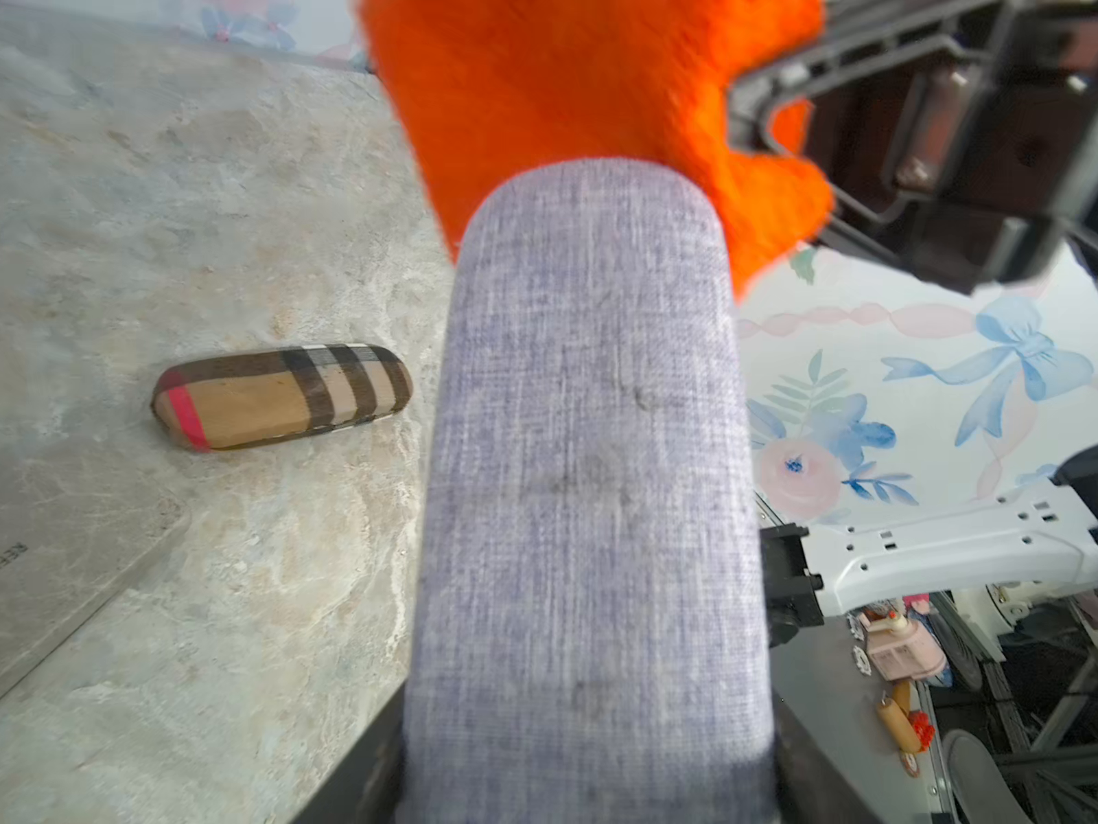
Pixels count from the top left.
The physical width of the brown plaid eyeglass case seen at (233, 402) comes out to 0.06 m.
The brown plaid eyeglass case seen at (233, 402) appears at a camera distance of 0.28 m.
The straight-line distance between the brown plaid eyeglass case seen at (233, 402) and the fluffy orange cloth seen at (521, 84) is 0.28 m.
